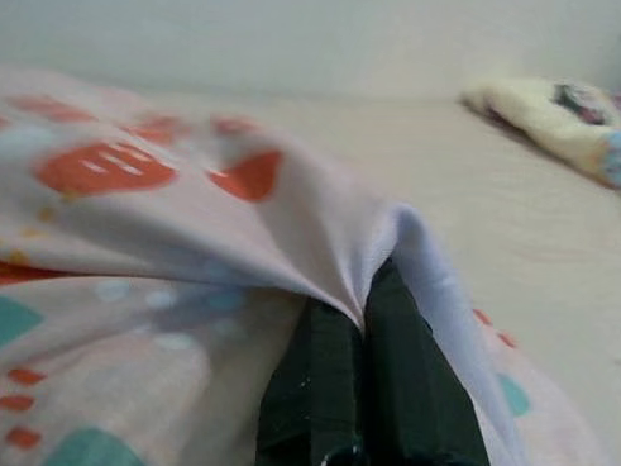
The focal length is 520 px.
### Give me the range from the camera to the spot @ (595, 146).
105.1 cm

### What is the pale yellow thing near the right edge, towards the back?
A soft fabric item with a printed design, perhaps a pillow

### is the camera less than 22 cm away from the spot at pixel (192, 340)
Yes

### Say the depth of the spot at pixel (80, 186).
10.9 cm

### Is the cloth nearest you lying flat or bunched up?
Bunched up, with folds

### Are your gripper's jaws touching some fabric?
Yes, the jaws are pinching a fold of fabric.

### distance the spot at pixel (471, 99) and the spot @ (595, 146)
27.2 cm

